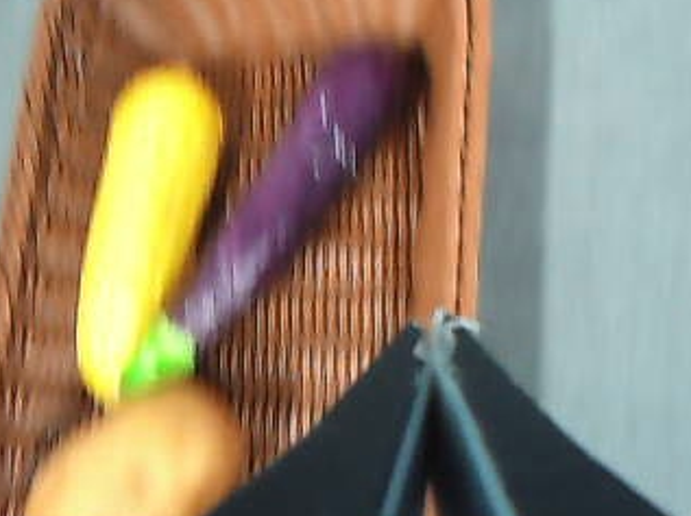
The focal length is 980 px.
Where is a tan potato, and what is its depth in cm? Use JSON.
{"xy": [162, 458], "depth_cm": 34.8}
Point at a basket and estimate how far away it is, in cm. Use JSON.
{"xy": [256, 5], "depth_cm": 43.4}
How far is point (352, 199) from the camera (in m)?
0.434
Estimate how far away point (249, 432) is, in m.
0.404
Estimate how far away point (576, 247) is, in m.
0.422
